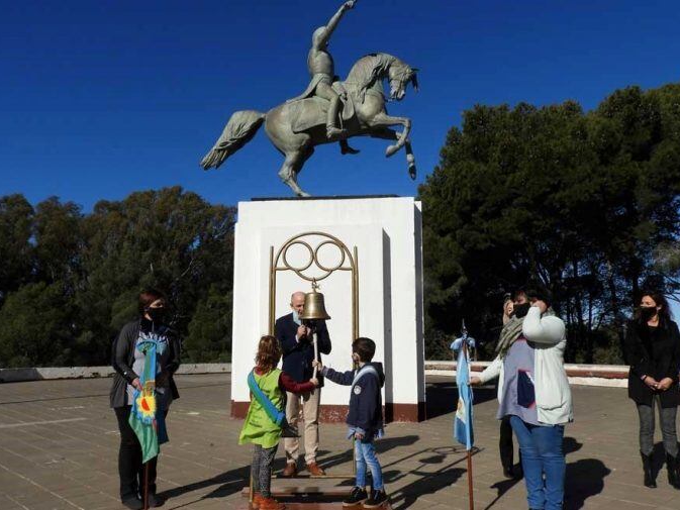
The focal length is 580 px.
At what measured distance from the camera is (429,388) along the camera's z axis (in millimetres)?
14973

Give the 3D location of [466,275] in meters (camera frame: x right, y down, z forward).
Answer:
(5.04, 0.81, 23.28)

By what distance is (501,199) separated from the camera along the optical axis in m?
21.4

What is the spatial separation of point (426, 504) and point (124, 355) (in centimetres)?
255

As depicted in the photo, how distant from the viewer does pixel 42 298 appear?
25.0 metres

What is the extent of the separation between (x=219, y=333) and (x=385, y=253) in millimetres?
20546

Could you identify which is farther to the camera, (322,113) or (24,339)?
(24,339)

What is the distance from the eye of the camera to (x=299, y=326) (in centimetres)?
504

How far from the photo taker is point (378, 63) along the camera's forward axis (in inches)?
376

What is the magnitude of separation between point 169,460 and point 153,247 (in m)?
30.9

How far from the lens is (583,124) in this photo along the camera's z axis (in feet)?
71.1

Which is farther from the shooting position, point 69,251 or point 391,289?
point 69,251

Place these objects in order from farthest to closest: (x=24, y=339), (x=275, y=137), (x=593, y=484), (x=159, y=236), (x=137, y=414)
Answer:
(x=159, y=236) → (x=24, y=339) → (x=275, y=137) → (x=593, y=484) → (x=137, y=414)

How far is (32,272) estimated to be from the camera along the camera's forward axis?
36096mm

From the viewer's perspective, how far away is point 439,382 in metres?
17.1

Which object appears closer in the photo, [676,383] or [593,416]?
[676,383]

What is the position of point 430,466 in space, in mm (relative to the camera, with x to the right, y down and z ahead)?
(894, 2077, 5726)

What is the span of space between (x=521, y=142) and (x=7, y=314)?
2256 cm

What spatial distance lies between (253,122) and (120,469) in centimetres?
684

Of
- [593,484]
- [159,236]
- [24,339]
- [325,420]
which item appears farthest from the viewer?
[159,236]

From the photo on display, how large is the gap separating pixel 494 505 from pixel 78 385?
46.8ft

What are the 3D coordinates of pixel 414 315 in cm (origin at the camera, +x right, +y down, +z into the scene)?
(110, 89, 859)

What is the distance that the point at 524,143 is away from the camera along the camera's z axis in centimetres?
2203
